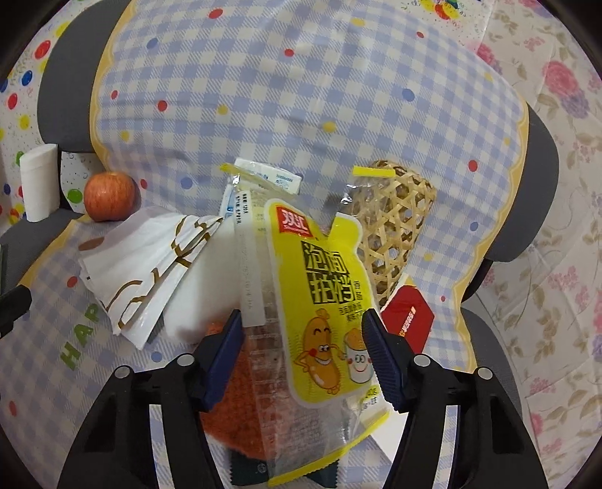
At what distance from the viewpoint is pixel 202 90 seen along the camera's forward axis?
167 mm

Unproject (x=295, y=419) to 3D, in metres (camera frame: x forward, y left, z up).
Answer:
(0.098, 0.004, -0.085)

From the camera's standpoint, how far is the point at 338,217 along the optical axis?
0.167m

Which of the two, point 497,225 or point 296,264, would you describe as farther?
point 497,225

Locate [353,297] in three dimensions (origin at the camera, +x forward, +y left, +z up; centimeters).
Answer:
(15.1, -3.3, -2.8)

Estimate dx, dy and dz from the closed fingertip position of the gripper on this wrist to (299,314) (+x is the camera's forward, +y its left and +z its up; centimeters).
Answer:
(-1.3, 0.3, 0.6)

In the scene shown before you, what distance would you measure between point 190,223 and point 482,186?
0.343m

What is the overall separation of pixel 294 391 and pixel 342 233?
0.115 metres

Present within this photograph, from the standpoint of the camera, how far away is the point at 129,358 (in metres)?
0.126

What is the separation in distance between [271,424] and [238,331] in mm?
52

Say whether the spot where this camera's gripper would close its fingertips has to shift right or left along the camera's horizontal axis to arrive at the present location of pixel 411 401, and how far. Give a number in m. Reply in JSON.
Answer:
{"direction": "right", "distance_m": 0.035}

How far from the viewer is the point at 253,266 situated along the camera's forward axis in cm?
11.9

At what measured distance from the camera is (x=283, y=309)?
11.3 centimetres

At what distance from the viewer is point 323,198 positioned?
10.33 inches

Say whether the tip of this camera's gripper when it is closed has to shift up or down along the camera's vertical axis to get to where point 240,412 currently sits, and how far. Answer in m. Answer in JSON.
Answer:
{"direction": "down", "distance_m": 0.048}

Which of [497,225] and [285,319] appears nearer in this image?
[285,319]

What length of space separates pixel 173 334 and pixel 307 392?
0.110 m

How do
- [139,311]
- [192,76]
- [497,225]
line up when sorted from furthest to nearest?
[497,225]
[192,76]
[139,311]

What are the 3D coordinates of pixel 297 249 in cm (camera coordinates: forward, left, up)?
(13.6, 0.3, 0.4)

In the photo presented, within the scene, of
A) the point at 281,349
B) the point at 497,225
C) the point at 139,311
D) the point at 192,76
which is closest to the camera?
the point at 281,349

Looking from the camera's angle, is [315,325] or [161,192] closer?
[315,325]

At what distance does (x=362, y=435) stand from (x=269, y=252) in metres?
0.135

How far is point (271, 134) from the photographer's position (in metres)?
0.212

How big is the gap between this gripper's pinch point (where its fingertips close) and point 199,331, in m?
0.074

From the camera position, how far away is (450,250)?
28.1cm

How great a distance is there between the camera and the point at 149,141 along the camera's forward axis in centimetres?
19.8

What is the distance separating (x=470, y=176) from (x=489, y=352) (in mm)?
258
